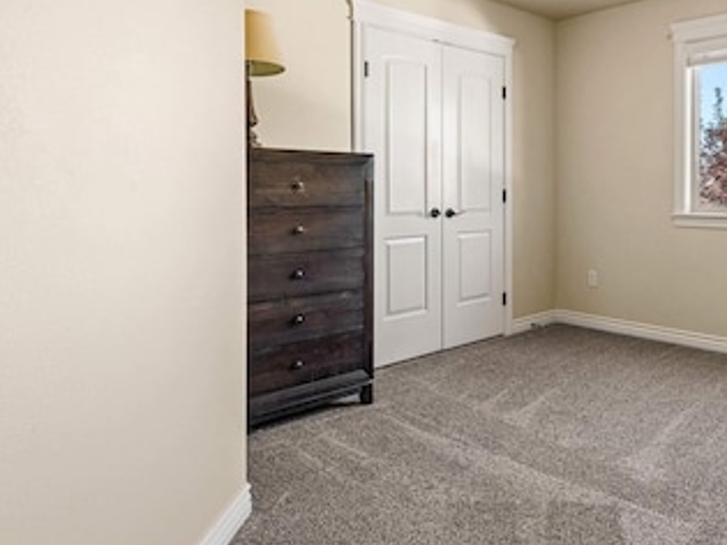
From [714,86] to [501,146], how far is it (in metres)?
1.52

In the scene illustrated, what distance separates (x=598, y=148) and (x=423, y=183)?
4.83ft

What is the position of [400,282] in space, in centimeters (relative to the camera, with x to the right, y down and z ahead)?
(26, 5, 394)

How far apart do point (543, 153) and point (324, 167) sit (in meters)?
2.31

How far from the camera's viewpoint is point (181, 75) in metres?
1.73

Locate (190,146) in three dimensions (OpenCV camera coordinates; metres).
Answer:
(-0.45, -0.36, 1.81)

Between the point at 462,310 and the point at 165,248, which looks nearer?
the point at 165,248

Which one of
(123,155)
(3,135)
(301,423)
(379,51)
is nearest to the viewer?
(3,135)

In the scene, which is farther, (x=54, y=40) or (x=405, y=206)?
(x=405, y=206)

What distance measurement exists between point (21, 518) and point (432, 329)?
3052 mm

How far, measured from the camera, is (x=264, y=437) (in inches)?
115

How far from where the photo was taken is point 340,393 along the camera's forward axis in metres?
3.18

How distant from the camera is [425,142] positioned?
3951 mm

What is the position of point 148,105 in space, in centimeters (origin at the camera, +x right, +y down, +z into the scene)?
(-49, -41, 159)

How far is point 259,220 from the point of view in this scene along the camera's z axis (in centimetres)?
284

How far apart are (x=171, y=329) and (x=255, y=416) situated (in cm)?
124

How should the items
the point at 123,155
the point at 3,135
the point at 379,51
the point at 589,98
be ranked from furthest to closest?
the point at 589,98 > the point at 379,51 > the point at 123,155 > the point at 3,135

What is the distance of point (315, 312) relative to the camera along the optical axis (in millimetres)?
3065

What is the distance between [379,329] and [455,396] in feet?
2.53

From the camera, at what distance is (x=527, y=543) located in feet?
6.27

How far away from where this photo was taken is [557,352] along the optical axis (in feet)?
13.0

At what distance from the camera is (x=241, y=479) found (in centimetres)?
225

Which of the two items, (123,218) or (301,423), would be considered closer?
(123,218)
